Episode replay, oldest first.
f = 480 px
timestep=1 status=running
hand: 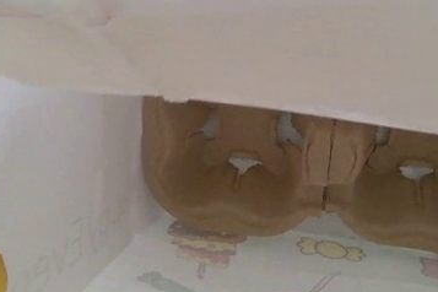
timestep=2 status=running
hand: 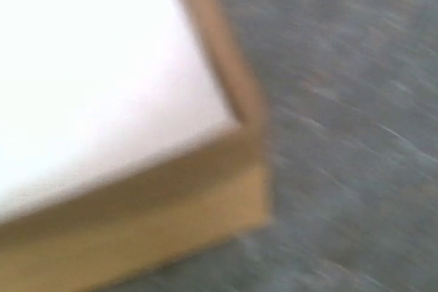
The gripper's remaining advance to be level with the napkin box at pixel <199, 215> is 50 mm.
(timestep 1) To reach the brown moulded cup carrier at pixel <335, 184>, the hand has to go right.
